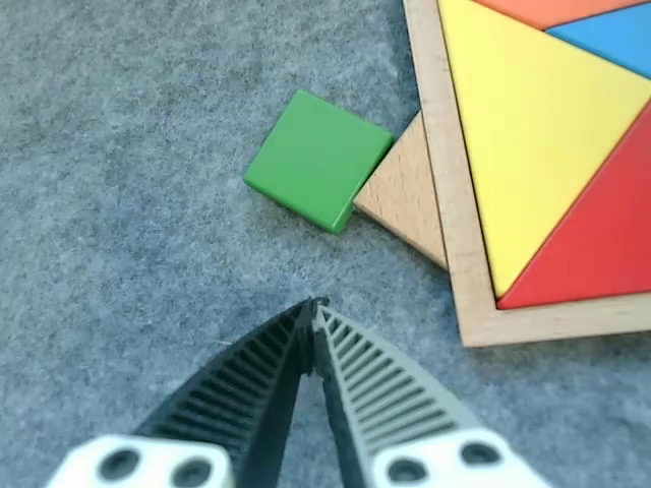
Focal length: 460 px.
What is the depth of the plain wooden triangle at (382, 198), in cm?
13.8
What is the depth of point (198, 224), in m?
0.16
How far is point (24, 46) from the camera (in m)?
0.20
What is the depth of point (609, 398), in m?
0.12
